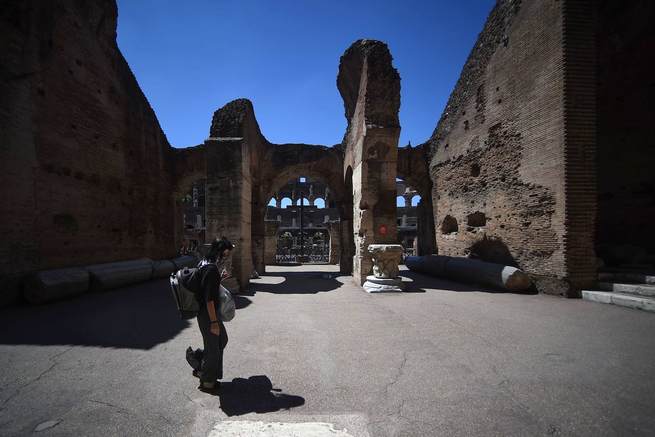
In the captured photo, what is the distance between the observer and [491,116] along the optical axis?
930cm

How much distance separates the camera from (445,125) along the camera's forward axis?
12.4 m

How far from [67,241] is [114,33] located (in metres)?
7.59

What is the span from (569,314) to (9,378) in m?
7.98

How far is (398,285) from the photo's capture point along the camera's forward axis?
7.57 m

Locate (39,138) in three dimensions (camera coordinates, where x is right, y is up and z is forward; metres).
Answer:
(-7.31, 2.03, 6.97)

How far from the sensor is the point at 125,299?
652 cm

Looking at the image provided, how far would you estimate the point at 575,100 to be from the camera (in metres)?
6.66

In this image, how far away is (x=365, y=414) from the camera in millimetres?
2184

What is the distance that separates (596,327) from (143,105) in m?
15.6

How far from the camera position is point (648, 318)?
4.60m

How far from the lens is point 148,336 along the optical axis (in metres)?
4.02

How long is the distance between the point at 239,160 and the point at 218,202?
53.9 inches

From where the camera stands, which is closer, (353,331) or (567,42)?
(353,331)

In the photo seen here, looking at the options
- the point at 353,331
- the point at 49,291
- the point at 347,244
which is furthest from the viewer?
the point at 347,244

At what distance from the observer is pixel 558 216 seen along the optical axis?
22.1 feet

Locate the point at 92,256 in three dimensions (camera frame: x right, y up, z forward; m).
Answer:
(-7.33, -1.20, 8.55)

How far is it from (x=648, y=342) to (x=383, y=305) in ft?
12.4

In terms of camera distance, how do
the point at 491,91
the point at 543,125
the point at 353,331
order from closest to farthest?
the point at 353,331 < the point at 543,125 < the point at 491,91

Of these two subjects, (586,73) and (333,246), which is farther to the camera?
(333,246)

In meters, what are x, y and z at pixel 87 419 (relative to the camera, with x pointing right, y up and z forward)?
(-1.88, -1.57, 2.15)

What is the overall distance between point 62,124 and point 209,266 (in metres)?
8.72

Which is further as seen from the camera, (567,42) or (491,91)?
(491,91)
